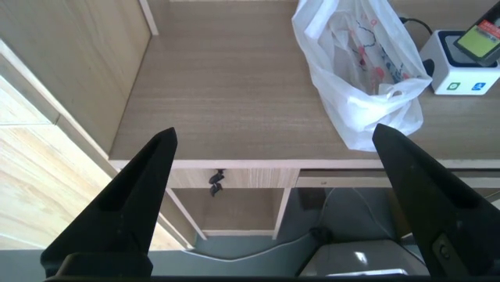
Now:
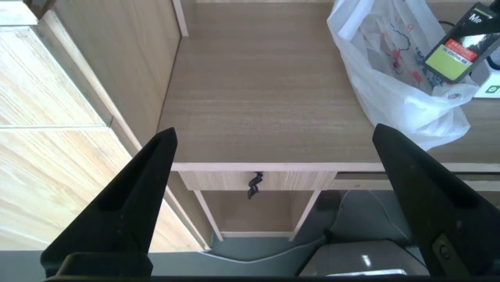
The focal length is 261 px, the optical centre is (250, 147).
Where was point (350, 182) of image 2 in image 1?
[315, 179]
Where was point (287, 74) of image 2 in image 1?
[253, 72]
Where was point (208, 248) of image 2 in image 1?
[190, 247]
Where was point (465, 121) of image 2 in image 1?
[420, 117]
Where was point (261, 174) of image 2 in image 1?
[222, 171]
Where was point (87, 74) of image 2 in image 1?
[23, 71]
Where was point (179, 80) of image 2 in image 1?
[145, 78]
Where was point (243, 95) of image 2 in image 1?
[207, 93]
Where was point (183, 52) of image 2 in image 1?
[151, 51]
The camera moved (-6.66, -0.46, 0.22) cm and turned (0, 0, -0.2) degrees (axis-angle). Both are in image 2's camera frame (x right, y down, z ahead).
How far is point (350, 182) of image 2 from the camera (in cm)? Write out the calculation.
In image 1: (315, 179)
Lens distortion: small
Corrected for the turn = (315, 179) rotated by (0, 0, 0.2) degrees = (315, 179)
Parallax in x = 315 − 350 = -35 px
Pixels from centre = 315 − 250 = 65 px
Depth = (focal length × move right − pixels from centre × move ahead) / parallax = (261 × (-6.66) − 65 × 0.22) / (-35) = (-1738.26 − 14.3) / (-35) = -1752.56 / (-35) = 50.1 cm
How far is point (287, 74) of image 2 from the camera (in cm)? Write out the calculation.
In image 1: (253, 72)
Lens distortion: small
Corrected for the turn = (253, 72) rotated by (0, 0, 0.2) degrees = (253, 72)
Parallax in x = 253 − 287 = -34 px
Pixels from centre = 253 − 250 = 3 px
Depth = (focal length × move right − pixels from centre × move ahead) / parallax = (261 × (-6.66) − 3 × 0.22) / (-34) = (-1738.26 − 0.66) / (-34) = -1738.92 / (-34) = 51.1 cm
